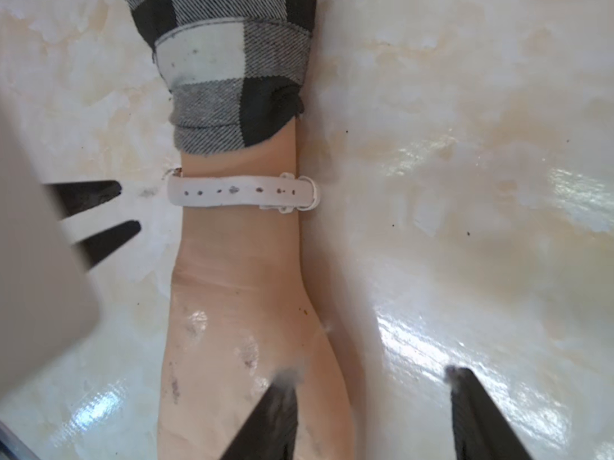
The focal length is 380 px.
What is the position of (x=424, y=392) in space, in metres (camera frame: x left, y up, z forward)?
(-0.050, -0.063, 0.160)

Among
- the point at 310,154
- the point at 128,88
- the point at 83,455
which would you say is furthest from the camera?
the point at 83,455

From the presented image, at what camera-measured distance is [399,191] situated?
0.505 feet

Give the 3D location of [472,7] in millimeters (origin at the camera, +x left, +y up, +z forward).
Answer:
(-64, 81, 130)

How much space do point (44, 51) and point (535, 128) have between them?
289 millimetres

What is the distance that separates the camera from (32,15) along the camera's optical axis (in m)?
0.259

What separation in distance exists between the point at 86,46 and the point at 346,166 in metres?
0.181

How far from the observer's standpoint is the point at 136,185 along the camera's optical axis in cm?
22.9

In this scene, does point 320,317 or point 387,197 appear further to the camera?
point 320,317

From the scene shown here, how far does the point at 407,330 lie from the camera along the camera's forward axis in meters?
0.161

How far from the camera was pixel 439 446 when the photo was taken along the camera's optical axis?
0.160 metres

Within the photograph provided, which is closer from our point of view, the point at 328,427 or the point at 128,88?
the point at 328,427

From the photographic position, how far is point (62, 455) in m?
0.287

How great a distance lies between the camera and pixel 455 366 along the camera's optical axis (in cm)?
15.3

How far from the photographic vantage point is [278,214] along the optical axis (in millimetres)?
156

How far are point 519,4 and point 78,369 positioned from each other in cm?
30.6

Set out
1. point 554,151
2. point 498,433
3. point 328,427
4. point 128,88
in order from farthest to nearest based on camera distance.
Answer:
point 128,88
point 328,427
point 554,151
point 498,433

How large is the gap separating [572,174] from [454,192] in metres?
0.042

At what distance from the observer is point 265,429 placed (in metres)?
0.083

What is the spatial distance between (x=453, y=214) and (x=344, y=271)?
54 millimetres

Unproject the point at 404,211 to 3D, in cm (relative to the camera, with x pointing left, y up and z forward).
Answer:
(-4.2, 0.8, 15.4)

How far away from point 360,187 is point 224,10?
0.081 meters
